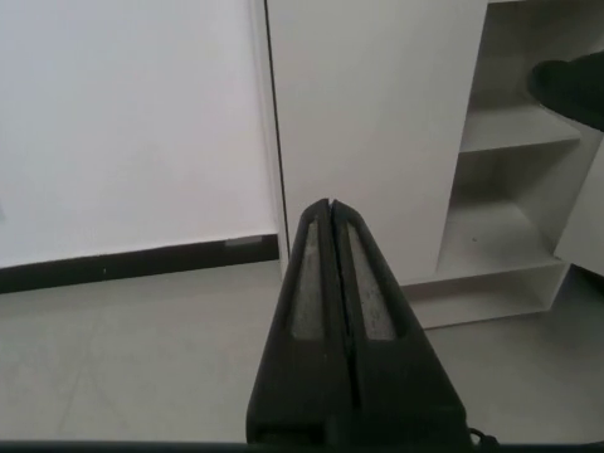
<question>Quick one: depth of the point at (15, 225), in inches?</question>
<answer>30.9 in</answer>
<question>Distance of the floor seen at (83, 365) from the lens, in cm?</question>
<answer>73.8 cm</answer>
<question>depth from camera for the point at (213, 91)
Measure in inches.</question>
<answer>28.1 in</answer>
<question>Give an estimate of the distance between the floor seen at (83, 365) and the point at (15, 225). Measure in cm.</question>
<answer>30.4 cm</answer>
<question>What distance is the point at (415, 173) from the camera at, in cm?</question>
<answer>56.6 cm</answer>
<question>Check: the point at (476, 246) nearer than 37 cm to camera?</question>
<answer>No</answer>
